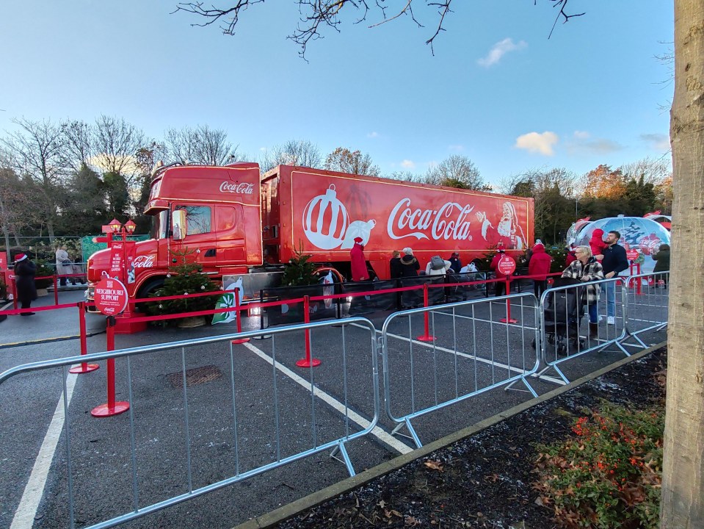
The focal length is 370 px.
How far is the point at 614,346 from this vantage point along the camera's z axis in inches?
234

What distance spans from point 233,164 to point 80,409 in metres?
6.47

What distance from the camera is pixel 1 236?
24438 millimetres

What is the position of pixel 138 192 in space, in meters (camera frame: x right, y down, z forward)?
(-19.22, -6.50, 32.84)

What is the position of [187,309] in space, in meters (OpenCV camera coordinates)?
(-3.69, 1.01, 8.20)

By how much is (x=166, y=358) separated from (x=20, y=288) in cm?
873

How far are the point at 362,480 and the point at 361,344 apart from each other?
13.1ft

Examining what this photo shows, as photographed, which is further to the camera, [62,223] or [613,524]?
[62,223]

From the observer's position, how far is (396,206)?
1130cm

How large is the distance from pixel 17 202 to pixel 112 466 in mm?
24133

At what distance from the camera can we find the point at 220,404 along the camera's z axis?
4.04 metres

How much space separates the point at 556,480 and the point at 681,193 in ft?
5.96

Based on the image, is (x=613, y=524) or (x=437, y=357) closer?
(x=613, y=524)

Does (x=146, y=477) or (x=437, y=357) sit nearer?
(x=146, y=477)

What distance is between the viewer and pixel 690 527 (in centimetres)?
161

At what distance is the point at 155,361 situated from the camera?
570 cm

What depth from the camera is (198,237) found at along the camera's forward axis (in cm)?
867

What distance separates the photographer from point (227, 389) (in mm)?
4430

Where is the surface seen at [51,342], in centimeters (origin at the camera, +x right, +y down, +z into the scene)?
(-605, 156, 736)

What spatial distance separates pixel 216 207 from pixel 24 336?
16.8ft

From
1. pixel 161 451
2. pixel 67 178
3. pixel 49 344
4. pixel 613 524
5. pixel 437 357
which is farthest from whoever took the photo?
pixel 67 178

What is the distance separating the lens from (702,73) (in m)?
1.51

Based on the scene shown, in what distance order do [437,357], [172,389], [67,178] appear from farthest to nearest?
[67,178] → [437,357] → [172,389]
